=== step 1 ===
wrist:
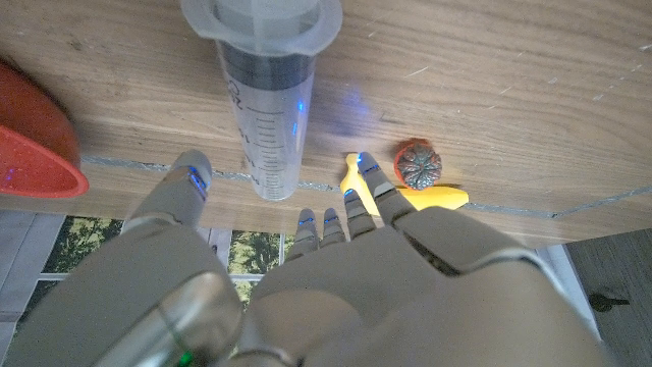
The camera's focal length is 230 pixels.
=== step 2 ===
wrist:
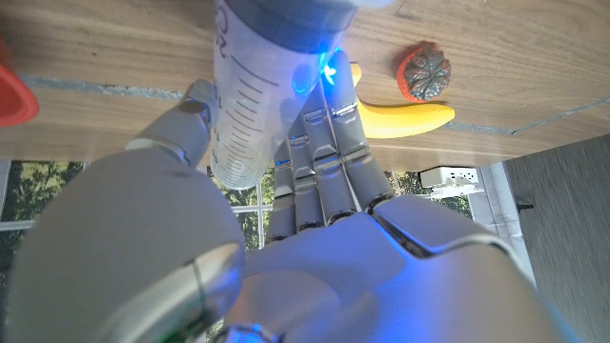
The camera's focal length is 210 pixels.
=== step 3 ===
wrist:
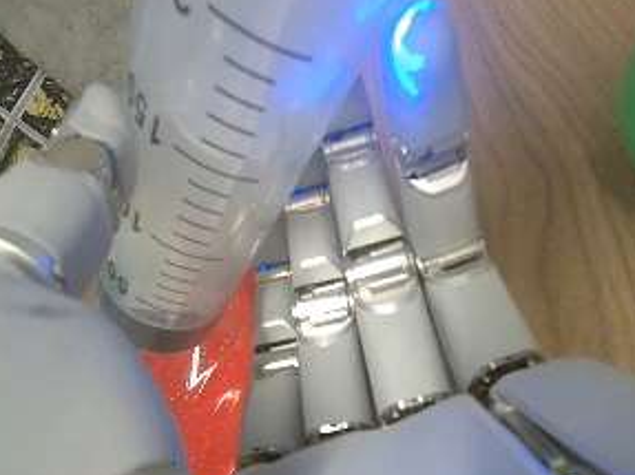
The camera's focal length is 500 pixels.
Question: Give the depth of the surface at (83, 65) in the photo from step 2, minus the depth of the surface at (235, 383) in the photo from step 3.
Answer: -10.6 centimetres.

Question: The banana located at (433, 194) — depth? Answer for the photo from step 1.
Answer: ~28.4 centimetres.

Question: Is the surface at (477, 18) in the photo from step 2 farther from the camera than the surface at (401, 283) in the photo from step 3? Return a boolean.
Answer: True

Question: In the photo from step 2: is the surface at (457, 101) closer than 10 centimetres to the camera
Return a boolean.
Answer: False

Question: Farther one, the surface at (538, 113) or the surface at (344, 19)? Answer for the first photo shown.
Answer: The surface at (538, 113).

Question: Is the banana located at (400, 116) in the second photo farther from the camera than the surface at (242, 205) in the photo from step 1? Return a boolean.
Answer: False

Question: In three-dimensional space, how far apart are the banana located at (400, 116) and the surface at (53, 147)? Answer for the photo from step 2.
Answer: ~53.0 centimetres.

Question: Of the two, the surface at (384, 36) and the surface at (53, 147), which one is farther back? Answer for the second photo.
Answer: The surface at (53, 147).

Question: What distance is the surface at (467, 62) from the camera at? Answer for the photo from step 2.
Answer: ~20.6 centimetres.

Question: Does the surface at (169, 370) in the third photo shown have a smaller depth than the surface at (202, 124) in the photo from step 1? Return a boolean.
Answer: False

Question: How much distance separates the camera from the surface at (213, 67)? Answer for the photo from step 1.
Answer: ~15.4 centimetres.

